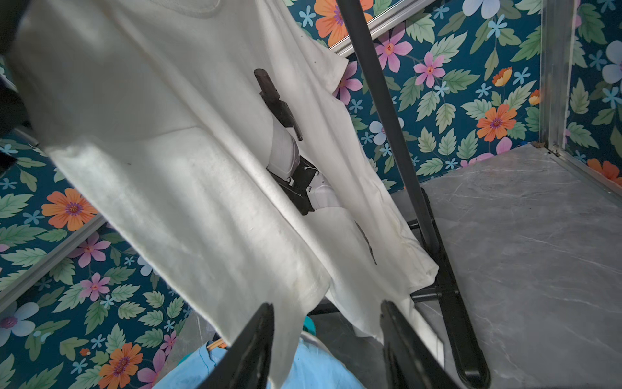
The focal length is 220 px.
distance from fingertips to the white t-shirt located at (175, 141) in millimetres? Digits only. -> 137
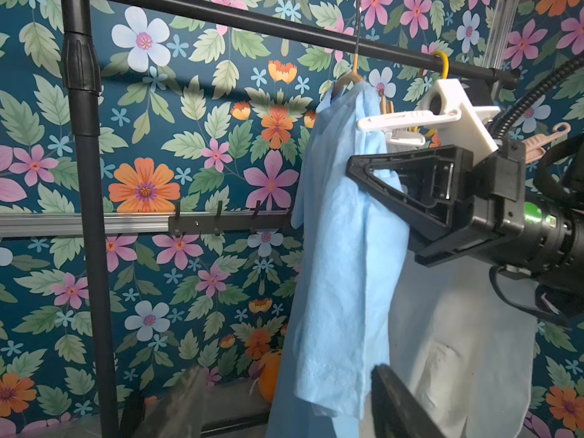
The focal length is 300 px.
distance from fingertips to the white clothespin located at (407, 120) in millimetres? Digits only. -> 210
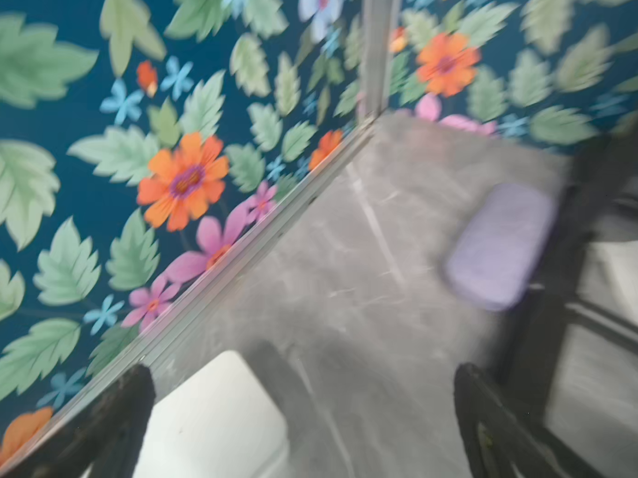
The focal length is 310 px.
distance from fingertips to the white box located at (215, 420) in millimetres? Digits only. -> 123
